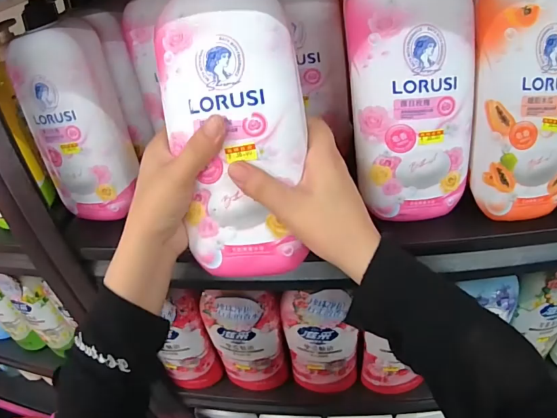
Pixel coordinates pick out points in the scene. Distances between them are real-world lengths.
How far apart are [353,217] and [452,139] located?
0.376 feet

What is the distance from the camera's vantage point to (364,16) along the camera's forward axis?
0.270 meters

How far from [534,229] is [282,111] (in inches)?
10.58

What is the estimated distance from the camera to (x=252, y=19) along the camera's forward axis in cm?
26.0

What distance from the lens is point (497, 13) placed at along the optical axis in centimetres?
24.6

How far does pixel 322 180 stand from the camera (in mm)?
286

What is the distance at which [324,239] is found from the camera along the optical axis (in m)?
0.283

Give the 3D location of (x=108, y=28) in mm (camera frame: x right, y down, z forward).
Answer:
(-170, -182, 368)

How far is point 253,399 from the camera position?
2.209 feet

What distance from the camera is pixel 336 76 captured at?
0.379m

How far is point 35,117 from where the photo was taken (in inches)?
13.85

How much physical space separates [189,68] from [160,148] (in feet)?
0.225

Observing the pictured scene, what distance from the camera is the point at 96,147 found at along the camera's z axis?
37.3cm

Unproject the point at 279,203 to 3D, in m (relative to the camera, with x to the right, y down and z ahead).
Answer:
(0.001, -0.004, 0.281)

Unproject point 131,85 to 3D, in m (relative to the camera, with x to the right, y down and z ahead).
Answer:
(-0.155, -0.130, 0.410)
